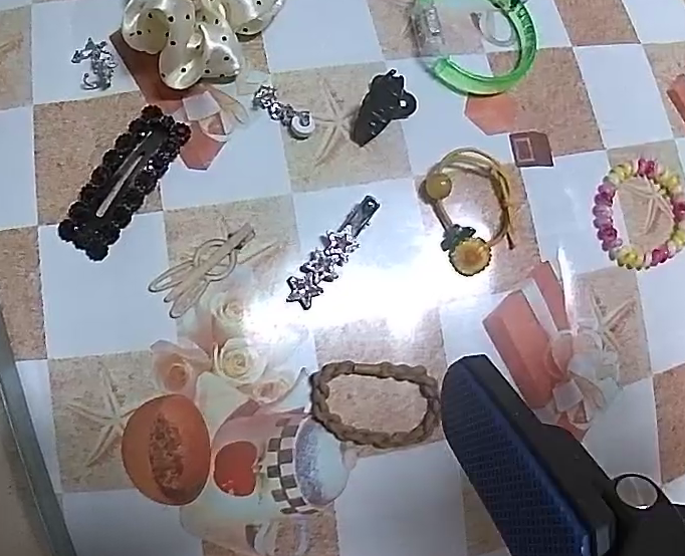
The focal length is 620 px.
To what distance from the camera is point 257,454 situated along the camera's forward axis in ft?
0.936

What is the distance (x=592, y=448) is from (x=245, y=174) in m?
0.241

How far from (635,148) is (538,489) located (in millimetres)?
323

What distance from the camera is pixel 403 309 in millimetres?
309

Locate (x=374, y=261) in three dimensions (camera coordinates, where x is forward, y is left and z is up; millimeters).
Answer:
(310, -16, 8)

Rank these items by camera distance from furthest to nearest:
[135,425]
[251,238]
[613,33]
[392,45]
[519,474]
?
[613,33]
[392,45]
[251,238]
[135,425]
[519,474]

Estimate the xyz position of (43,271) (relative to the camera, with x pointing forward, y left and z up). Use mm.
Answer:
(277, 144, 0)

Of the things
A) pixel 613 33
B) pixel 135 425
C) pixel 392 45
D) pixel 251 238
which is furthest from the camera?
pixel 613 33

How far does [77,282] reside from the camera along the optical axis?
0.279 metres

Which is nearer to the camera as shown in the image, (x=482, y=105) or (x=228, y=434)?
(x=228, y=434)

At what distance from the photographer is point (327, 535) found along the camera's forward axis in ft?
0.938

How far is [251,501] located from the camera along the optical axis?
282 millimetres

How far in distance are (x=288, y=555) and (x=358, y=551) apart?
3.4 cm

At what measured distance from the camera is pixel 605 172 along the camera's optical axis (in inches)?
13.57

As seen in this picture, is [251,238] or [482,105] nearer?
[251,238]

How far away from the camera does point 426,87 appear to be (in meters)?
0.330

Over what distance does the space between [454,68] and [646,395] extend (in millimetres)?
216

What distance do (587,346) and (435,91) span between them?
0.536 feet

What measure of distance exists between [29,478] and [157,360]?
8.2 centimetres

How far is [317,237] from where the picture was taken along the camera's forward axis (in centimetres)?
30.6

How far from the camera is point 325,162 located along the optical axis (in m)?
0.313

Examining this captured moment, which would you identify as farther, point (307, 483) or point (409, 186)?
point (409, 186)

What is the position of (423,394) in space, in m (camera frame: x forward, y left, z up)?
(0.303, -0.041, -0.058)
